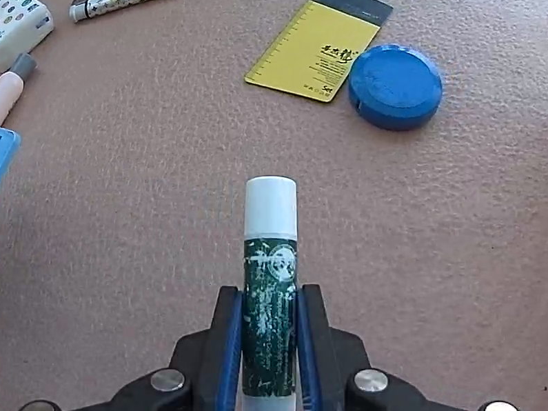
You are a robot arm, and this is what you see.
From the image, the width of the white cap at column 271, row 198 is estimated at 14 mm.
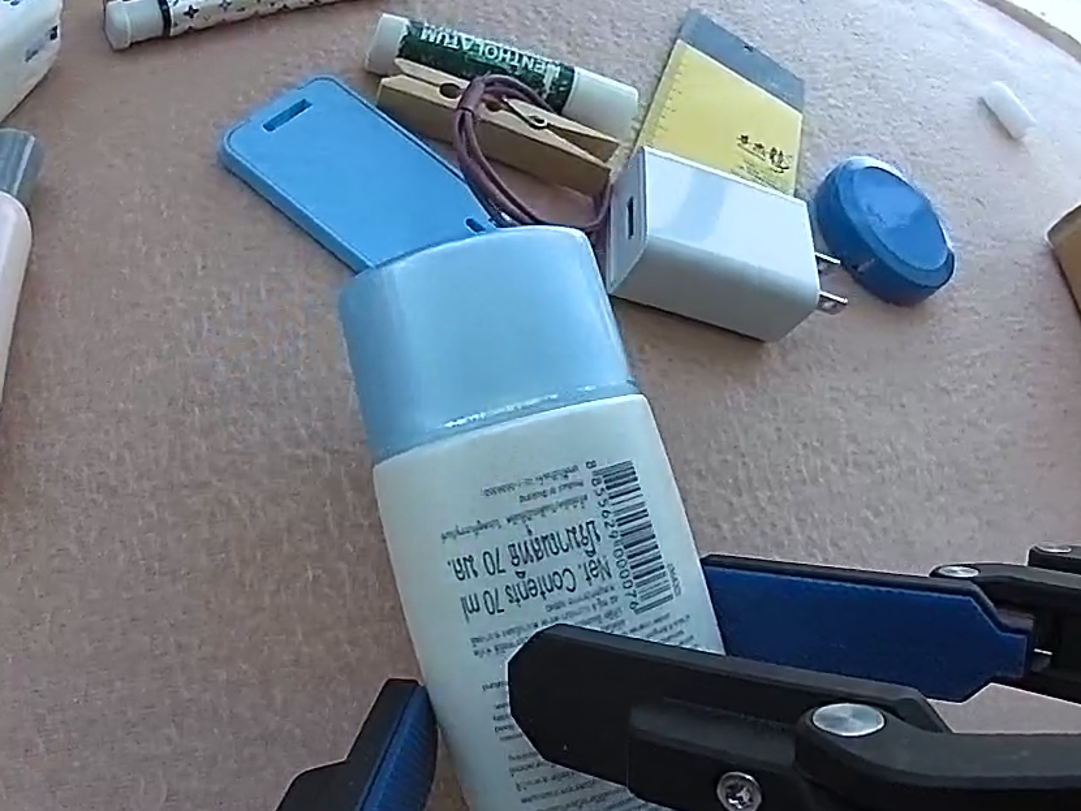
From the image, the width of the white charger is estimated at 51 mm.
